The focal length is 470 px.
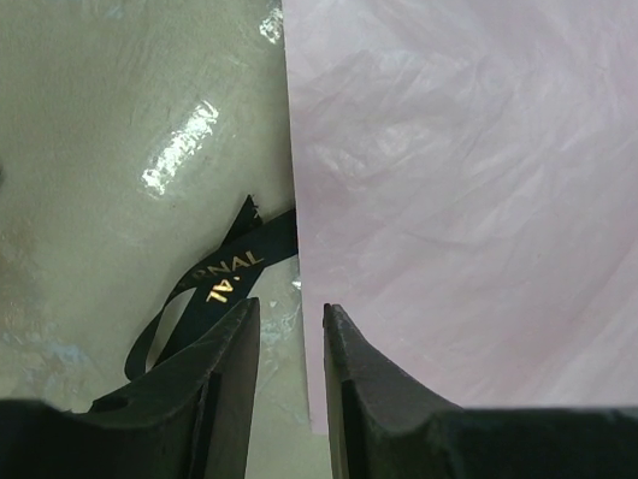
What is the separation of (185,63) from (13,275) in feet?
0.45

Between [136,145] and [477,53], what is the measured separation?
160 millimetres

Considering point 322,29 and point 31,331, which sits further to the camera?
point 31,331

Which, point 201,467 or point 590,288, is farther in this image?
point 590,288

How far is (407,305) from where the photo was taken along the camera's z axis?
0.24 meters

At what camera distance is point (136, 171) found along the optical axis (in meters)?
0.22

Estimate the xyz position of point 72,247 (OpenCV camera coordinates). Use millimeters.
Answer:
(-123, 4, 232)

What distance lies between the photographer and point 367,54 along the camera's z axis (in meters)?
0.20

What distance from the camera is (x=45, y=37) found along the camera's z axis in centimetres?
20.3

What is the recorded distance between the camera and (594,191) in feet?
0.76

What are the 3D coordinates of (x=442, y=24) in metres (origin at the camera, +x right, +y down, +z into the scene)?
(0.053, -0.092, 0.198)

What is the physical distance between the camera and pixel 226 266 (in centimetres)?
23.3

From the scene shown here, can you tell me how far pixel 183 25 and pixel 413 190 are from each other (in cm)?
12.7

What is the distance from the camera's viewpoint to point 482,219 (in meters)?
0.23

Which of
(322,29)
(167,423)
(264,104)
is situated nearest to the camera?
(167,423)

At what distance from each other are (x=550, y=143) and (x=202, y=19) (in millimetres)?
169

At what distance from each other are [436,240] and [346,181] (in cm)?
5.5

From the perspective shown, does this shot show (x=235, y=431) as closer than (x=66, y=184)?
Yes

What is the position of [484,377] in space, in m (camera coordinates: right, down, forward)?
(0.093, 0.077, 0.263)

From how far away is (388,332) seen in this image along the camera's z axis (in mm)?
249

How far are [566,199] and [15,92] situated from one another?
10.42 inches

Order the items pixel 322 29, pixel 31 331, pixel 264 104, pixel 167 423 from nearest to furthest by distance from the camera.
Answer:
1. pixel 167 423
2. pixel 322 29
3. pixel 264 104
4. pixel 31 331

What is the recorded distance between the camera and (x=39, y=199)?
0.22 metres
